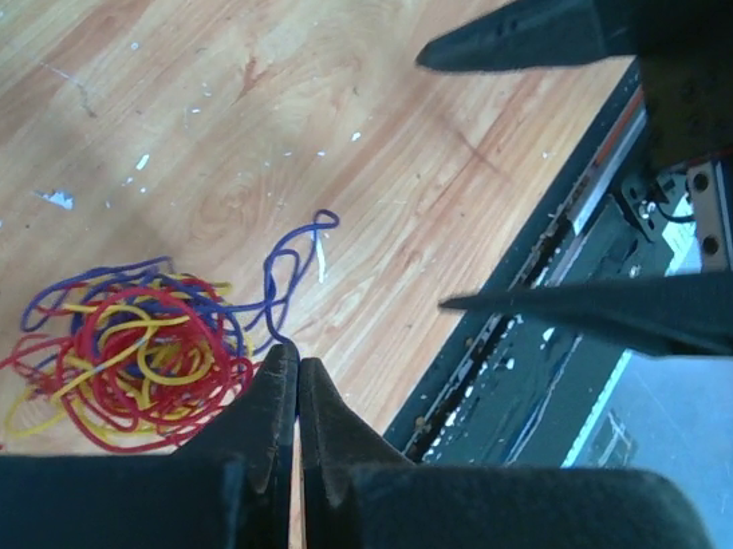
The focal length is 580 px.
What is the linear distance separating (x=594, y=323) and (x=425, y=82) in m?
0.237

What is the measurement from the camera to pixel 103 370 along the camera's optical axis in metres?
0.204

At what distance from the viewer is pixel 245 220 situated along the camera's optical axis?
30.0 centimetres

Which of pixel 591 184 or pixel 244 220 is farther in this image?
pixel 591 184

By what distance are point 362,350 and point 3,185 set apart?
20.9 centimetres

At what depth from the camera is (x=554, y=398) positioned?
1.465 ft

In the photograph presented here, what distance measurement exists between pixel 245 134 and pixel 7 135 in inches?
4.45

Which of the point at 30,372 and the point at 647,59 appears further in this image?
the point at 30,372

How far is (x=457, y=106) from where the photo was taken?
0.385 m

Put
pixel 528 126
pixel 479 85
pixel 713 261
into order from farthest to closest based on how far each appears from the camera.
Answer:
pixel 528 126 > pixel 479 85 > pixel 713 261

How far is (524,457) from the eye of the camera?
43.0 cm

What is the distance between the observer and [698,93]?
7.21 inches

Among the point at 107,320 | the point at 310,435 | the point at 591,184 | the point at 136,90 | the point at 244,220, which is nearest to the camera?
the point at 310,435

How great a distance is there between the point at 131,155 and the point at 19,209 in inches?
2.21

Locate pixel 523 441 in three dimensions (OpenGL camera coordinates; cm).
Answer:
(11.1, -12.0, -42.7)

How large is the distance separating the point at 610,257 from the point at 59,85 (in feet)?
1.359

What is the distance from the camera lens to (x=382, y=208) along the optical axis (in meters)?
0.352

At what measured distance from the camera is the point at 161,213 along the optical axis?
274mm

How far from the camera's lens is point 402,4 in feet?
1.169

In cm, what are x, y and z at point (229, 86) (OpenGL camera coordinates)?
(-7.1, 9.7, -29.3)

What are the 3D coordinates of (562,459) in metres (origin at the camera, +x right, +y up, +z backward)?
(0.147, -0.141, -0.454)

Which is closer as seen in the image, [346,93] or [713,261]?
[713,261]

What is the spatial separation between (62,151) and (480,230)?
26.3cm
